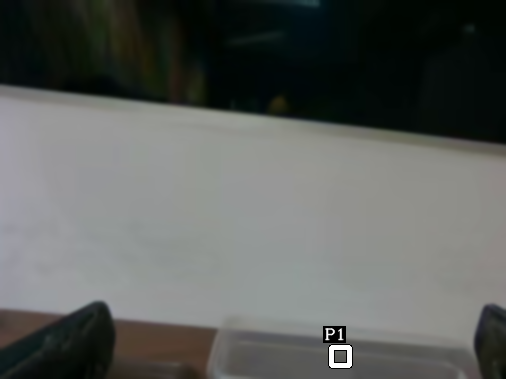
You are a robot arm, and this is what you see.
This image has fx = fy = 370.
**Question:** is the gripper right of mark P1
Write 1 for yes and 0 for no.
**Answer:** 0

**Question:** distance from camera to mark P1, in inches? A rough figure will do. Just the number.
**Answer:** 19

